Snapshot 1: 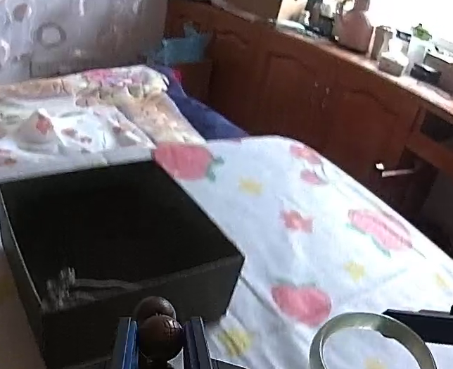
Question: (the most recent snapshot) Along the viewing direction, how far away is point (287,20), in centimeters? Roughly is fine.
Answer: Point (287,20) sits about 182 centimetres away.

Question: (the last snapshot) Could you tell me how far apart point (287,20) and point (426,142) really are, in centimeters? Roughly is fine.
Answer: Roughly 85 centimetres.

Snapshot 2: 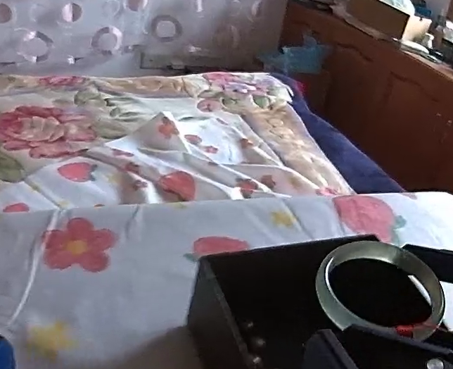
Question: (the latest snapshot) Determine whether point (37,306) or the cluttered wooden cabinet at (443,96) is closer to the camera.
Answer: The closer one is point (37,306).

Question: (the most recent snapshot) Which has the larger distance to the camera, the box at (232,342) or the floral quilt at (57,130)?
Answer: The more distant is the floral quilt.

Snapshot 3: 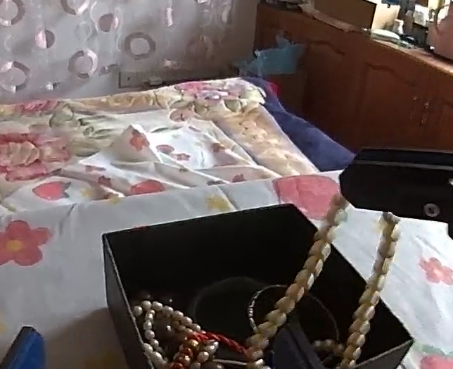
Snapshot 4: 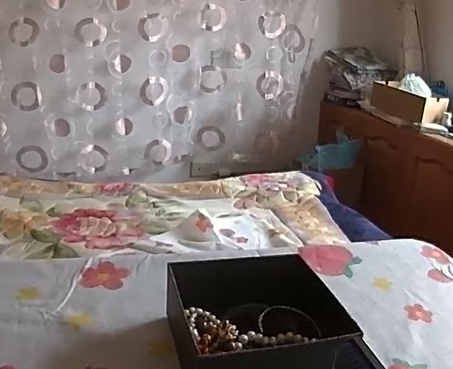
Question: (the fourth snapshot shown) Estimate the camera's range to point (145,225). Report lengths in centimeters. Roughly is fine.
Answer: Point (145,225) sits about 121 centimetres away.

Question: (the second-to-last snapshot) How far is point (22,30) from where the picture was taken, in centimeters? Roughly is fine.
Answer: Around 172 centimetres.

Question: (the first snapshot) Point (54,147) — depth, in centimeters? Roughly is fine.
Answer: Close to 95 centimetres.

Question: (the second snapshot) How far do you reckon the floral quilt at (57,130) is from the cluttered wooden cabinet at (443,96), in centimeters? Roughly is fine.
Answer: My estimate is 130 centimetres.

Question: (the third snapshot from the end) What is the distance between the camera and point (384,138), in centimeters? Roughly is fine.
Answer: 171 centimetres or so.

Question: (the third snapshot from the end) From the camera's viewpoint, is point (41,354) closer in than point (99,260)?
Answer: yep

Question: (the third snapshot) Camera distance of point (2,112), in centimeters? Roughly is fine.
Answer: 117 centimetres from the camera.

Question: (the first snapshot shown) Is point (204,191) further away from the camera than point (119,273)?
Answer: yep

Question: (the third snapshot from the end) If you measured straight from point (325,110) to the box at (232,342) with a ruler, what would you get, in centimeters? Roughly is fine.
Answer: It comes to 194 centimetres.

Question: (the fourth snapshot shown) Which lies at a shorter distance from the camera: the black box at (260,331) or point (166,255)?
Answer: Should be the black box at (260,331).

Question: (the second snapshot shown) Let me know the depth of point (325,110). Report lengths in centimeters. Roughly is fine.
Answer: Estimated at 202 centimetres.

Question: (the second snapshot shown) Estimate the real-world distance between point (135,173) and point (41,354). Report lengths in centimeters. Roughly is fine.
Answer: My estimate is 64 centimetres.

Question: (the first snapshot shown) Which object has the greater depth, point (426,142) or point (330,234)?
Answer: Point (426,142) is further away.

